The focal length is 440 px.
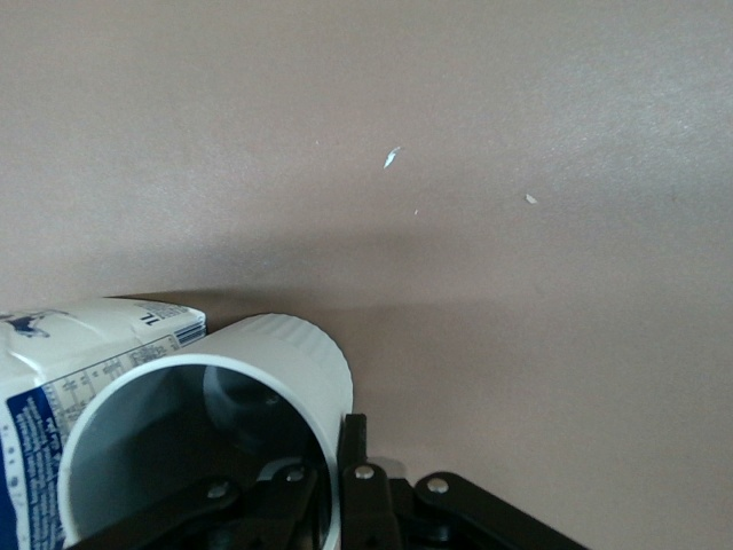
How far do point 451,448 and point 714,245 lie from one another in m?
0.139

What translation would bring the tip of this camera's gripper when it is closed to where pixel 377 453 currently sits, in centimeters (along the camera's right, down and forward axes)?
(1.5, 2.6, 5.0)

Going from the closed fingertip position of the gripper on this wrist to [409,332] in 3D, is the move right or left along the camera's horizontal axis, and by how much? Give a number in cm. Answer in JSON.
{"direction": "right", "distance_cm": 2.9}

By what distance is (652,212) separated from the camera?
6.91 inches

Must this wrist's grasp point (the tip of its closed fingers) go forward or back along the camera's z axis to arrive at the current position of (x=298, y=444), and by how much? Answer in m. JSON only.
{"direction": "forward", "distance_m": 0.041}

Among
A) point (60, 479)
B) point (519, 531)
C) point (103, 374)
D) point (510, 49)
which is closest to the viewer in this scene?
point (519, 531)

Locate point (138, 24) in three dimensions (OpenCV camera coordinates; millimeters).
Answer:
(-104, -113, 197)

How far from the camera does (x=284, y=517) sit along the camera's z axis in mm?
93

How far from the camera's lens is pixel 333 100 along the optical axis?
0.623 ft

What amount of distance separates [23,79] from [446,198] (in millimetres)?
209

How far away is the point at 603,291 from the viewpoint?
0.184 metres

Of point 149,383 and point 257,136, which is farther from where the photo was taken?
point 257,136

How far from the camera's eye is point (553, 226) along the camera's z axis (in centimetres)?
18.3

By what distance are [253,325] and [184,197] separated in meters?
0.074

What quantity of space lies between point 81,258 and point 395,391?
17.0 centimetres

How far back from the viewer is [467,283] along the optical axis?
0.194m

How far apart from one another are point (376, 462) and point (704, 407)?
0.145m

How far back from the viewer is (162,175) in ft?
0.679

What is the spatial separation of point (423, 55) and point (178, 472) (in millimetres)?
192

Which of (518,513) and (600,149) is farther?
(600,149)

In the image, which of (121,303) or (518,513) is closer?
(518,513)

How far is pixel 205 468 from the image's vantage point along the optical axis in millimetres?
181

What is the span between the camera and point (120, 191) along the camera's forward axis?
0.694ft

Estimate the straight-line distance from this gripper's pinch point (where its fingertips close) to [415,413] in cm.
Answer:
5.5

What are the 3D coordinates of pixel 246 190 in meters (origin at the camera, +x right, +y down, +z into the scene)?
(-0.056, -0.039, 0.203)

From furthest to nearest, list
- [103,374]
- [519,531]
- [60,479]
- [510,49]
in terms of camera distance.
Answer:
[510,49]
[103,374]
[60,479]
[519,531]

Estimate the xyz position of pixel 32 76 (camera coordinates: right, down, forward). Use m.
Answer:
(-0.160, -0.096, 0.209)
